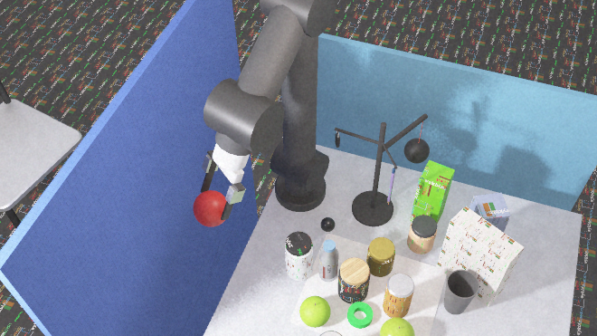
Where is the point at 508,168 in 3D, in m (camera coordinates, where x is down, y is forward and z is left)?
(0.003, 1.942, -0.643)

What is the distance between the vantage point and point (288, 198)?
1.773 metres

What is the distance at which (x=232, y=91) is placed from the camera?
1253 mm

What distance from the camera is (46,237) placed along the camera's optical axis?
112.5cm

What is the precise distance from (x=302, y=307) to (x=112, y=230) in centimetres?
48.8

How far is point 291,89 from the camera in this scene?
1464mm

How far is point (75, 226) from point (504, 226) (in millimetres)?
992

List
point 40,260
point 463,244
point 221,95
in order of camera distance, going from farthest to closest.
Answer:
point 463,244
point 221,95
point 40,260

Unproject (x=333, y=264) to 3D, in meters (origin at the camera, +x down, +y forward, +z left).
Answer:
(0.237, 1.578, -0.086)

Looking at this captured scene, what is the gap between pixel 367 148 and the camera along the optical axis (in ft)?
6.883

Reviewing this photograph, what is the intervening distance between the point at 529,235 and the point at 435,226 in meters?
0.293

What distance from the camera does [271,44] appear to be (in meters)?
1.266

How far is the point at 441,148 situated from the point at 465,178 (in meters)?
0.147

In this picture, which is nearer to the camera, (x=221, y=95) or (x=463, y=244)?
(x=221, y=95)

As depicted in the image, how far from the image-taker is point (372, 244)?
160.3cm

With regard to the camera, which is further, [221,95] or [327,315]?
[327,315]

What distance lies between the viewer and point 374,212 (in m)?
1.765
